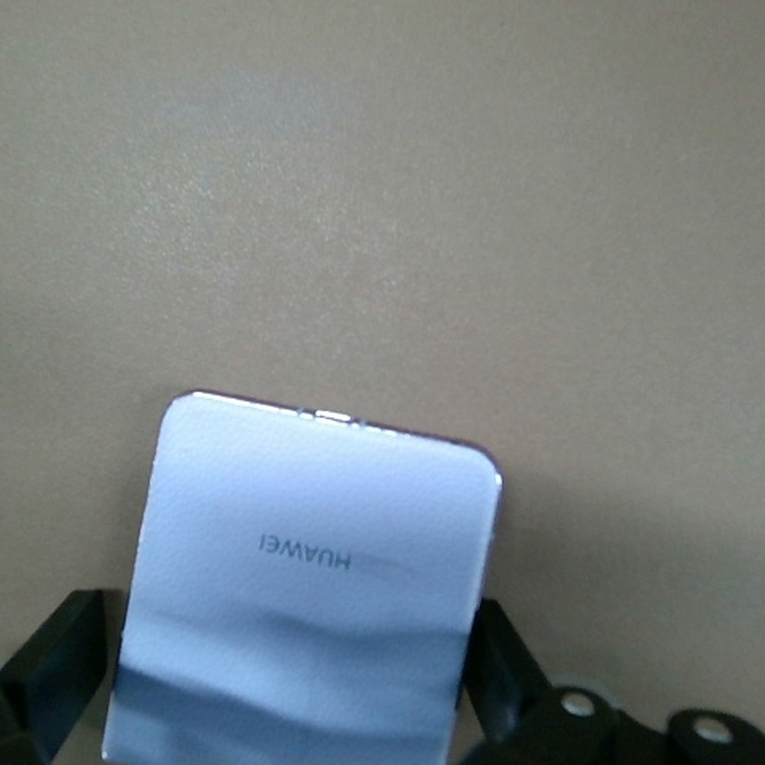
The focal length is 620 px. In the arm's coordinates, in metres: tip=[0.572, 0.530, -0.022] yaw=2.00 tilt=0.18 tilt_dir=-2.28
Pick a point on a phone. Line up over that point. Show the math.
Phone: pixel (313, 549)
Spot straight below the gripper: (291, 609)
Gap right in the image: about 0.009 m
Gap up in the image: about 0.023 m
Image right, in the arm's axes = (cos(yaw), sin(yaw)) = (cos(2.00), sin(2.00)) = (-0.416, 0.909)
Image up, in the arm's axes = (-sin(yaw), cos(yaw)) = (-0.909, -0.416)
Move = gap right * image right + gap up * image up = 0.009 * (-0.416, 0.909) + 0.023 * (-0.909, -0.416) = (-0.025, -0.001) m
Goal = tip + move = (0.572, 0.530) + (-0.025, -0.001) = (0.547, 0.529) m
Distance to move = sqrt((-0.025)^2 + (-0.001)^2) = 0.025 m
Lined up before the move (within 0.02 m)? 0.025 >= 0.02, so no
